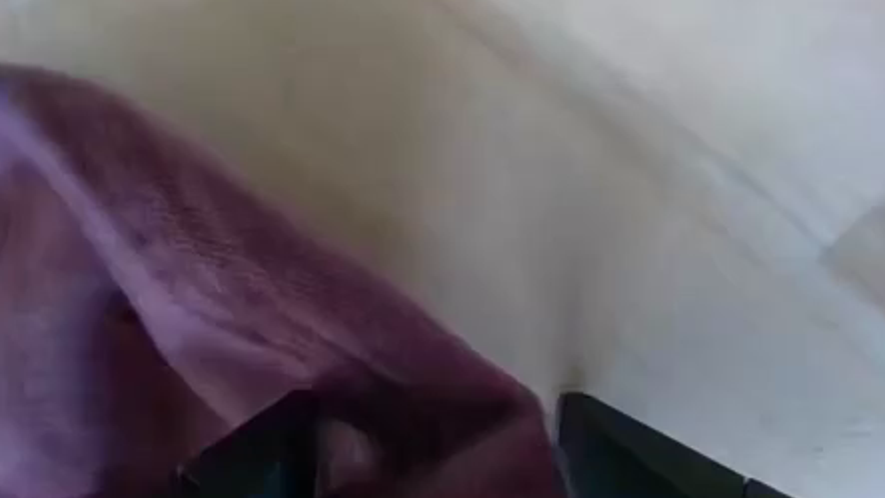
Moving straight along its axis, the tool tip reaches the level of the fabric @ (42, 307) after 0.016 m.
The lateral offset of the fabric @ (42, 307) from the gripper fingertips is 0.076 m to the left.
